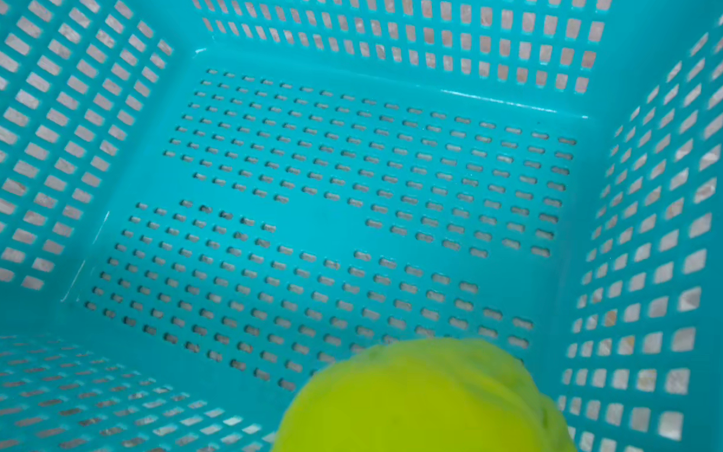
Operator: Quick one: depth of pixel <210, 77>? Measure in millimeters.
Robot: 312 millimeters
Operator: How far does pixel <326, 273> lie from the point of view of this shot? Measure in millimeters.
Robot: 231 millimeters
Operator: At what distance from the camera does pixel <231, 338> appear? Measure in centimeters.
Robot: 23.4 centimeters
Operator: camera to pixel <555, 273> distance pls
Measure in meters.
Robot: 0.194 meters
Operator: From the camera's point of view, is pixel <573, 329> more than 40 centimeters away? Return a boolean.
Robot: False
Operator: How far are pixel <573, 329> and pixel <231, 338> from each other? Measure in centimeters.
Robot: 18.3 centimeters
